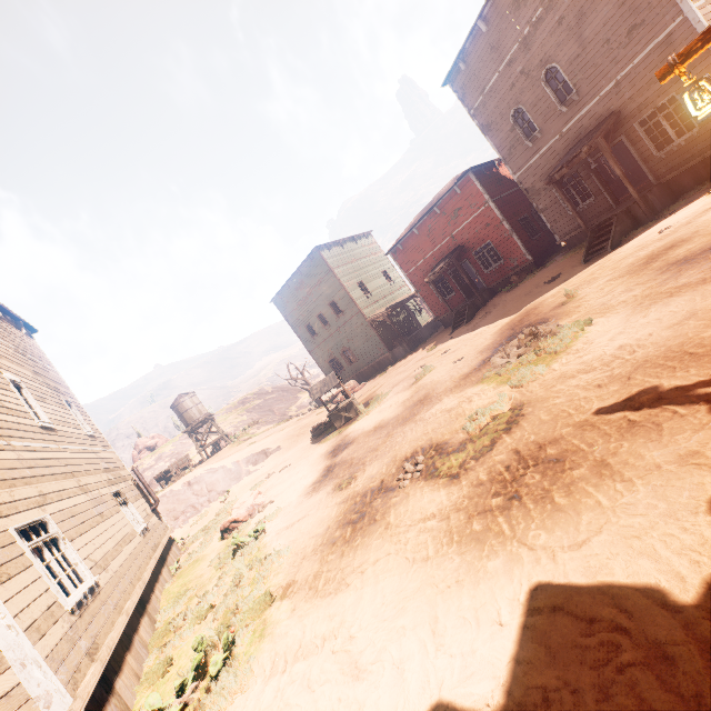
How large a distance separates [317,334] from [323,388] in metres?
15.7

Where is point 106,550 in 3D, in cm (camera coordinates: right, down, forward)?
(-557, 435, 793)

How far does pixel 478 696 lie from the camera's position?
2520 mm

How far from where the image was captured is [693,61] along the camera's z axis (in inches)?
445

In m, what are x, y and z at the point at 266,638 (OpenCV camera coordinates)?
(-1.23, 3.90, 4.90)

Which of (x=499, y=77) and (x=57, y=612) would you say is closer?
(x=57, y=612)

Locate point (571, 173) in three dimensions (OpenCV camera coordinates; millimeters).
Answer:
(9772, -8215, 16078)

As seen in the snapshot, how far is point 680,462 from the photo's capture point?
3207 millimetres

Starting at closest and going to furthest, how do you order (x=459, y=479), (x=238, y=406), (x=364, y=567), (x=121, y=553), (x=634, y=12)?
(x=364, y=567) < (x=459, y=479) < (x=121, y=553) < (x=634, y=12) < (x=238, y=406)

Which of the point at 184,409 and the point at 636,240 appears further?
the point at 184,409

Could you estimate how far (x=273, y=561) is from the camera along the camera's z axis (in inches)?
278

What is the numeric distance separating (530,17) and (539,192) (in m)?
6.83

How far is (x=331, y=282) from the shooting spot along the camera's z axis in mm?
28797

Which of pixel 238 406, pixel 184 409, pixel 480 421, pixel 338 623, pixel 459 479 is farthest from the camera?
pixel 238 406

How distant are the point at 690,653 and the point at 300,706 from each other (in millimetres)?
3300

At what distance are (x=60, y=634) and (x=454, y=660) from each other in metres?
5.44

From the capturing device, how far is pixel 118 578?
7.60 meters

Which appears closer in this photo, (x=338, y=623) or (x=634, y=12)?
(x=338, y=623)

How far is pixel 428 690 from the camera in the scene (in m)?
2.80

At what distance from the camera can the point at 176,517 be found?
64.5ft

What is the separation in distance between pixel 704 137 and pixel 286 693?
1864 centimetres

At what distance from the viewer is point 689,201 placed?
1219 centimetres

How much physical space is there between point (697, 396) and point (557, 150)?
54.2 feet
